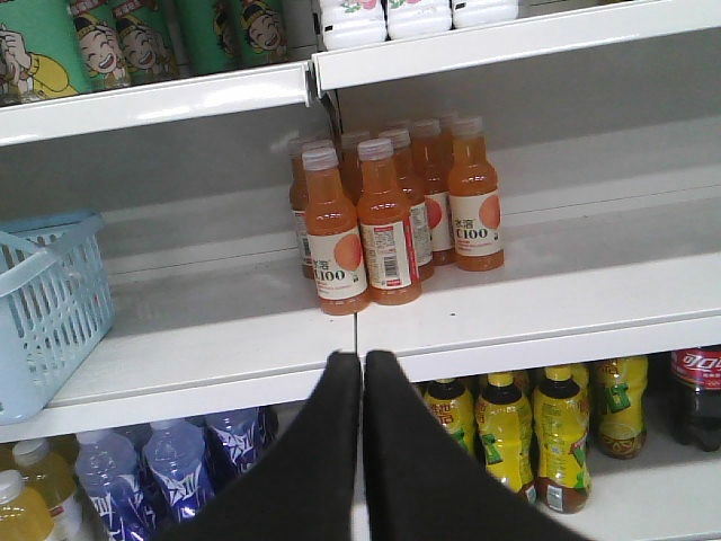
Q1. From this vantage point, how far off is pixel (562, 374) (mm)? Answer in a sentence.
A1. Along the camera's viewing axis, pixel (562, 374) is 669 millimetres out.

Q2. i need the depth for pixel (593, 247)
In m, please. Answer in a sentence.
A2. The estimated depth of pixel (593, 247) from the camera is 0.752 metres.

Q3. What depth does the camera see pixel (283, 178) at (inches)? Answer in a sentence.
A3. Seen from the camera, pixel (283, 178) lies at a depth of 34.0 inches.

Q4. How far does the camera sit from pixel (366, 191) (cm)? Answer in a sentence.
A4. The z-distance from the camera to pixel (366, 191) is 65.0 centimetres.

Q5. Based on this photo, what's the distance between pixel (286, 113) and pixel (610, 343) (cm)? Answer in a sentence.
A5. The distance from pixel (286, 113) to pixel (610, 343) is 53.7 centimetres.

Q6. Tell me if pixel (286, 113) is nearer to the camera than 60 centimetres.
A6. No.

